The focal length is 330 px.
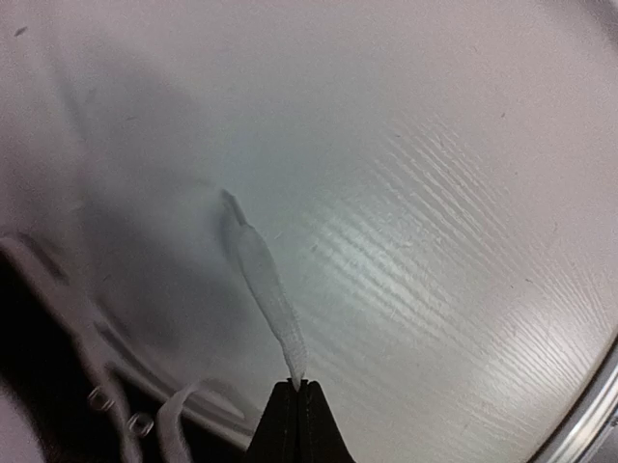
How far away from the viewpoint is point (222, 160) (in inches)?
4.59

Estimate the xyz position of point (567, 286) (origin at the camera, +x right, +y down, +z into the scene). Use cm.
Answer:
(15.5, 3.6, 14.6)

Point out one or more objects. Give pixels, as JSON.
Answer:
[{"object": "flat woven white lace", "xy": [270, 289]}]

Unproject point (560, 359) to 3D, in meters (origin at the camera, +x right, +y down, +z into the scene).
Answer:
(0.166, 0.086, 0.153)

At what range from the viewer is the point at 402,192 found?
0.414ft

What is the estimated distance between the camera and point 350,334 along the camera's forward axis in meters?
0.13

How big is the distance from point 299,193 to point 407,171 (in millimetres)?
44

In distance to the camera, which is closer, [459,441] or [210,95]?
[210,95]

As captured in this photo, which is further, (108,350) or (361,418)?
(361,418)

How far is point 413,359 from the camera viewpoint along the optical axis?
136mm

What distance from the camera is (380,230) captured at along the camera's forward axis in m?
0.13

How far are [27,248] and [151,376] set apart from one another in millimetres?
78

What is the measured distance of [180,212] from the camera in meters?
0.12

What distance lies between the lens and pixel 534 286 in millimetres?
142

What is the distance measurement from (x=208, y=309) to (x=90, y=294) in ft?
0.17

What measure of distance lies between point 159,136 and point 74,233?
5.3cm

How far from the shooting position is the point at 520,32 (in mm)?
126
